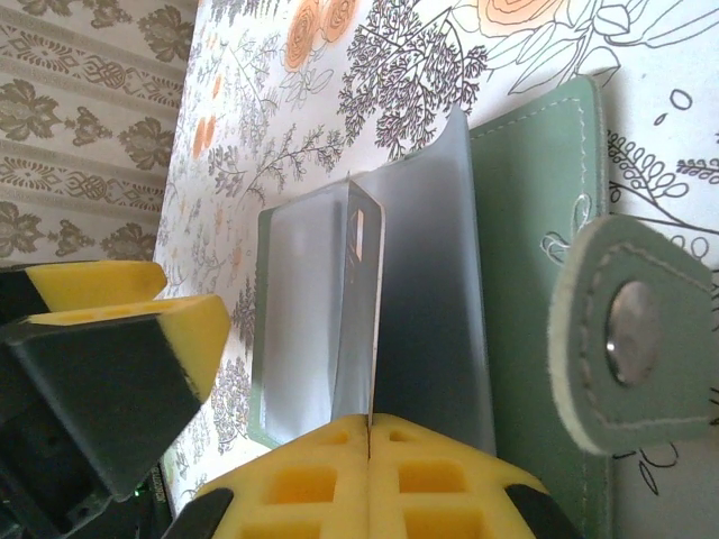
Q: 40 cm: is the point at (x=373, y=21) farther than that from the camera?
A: No.
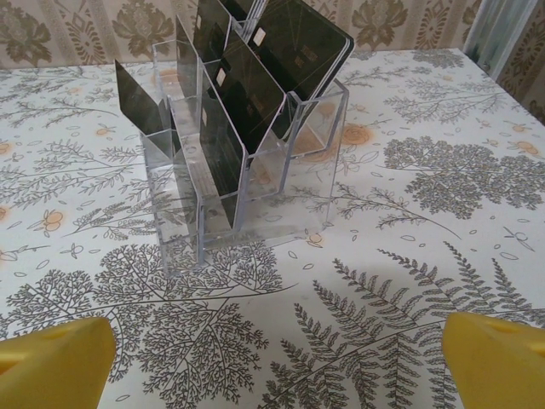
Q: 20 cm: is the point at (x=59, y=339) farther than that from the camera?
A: No.
